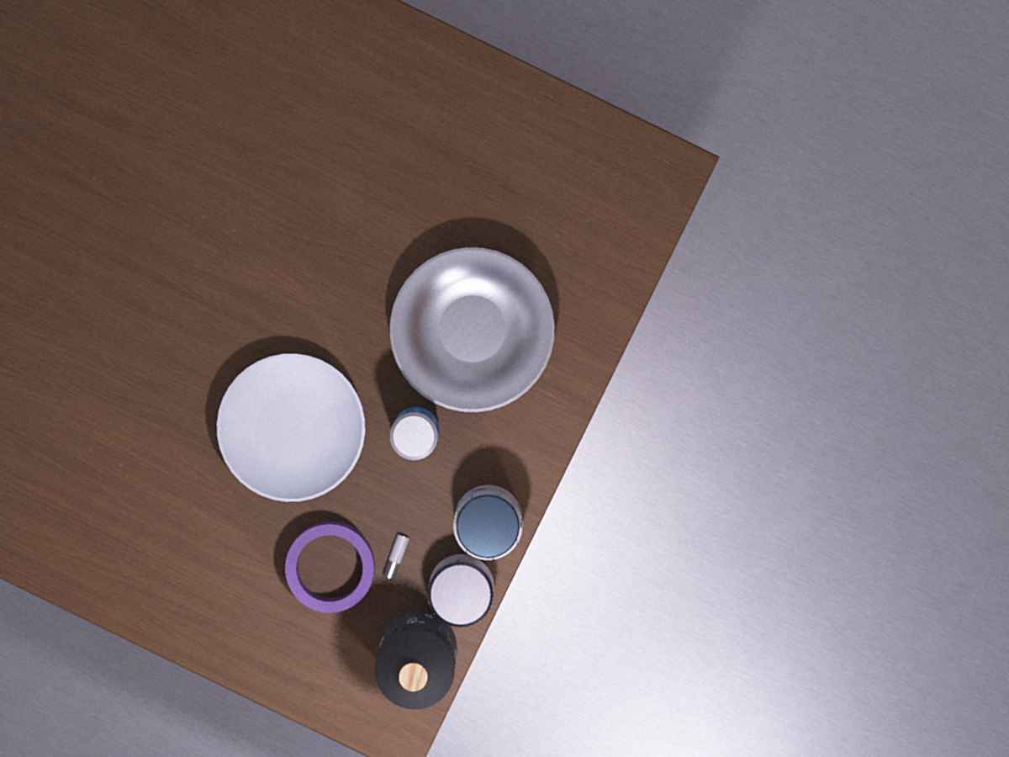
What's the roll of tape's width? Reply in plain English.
The estimated width of the roll of tape is 0.10 m.

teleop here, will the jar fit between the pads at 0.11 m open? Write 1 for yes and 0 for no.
1

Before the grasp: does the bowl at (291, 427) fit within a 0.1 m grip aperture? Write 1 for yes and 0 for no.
0

